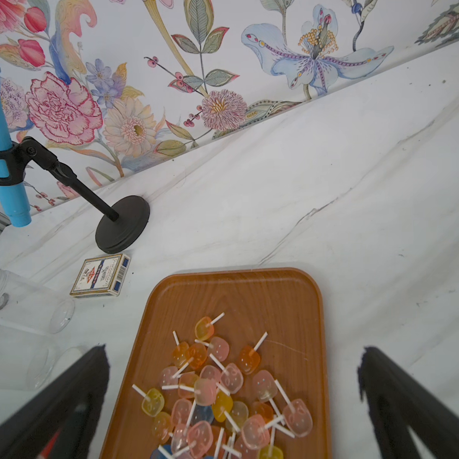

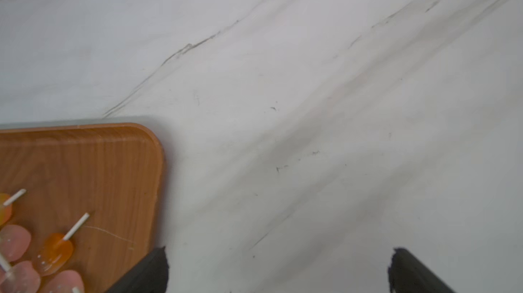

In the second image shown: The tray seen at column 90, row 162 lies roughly 7.0 in from the fingertips.
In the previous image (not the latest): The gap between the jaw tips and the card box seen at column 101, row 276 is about 14.6 in.
